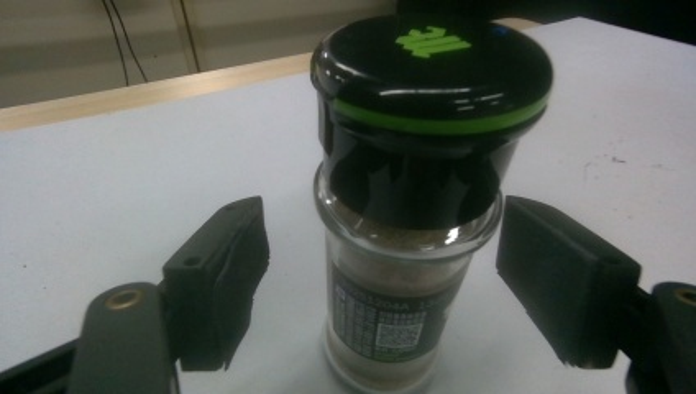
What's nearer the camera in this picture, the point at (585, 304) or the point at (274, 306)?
The point at (585, 304).
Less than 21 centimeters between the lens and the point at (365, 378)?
Yes.
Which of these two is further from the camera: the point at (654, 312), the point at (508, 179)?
The point at (508, 179).
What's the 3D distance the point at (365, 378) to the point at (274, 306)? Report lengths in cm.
About 5.0 centimeters.
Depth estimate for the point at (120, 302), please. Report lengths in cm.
About 6.2 centimeters.
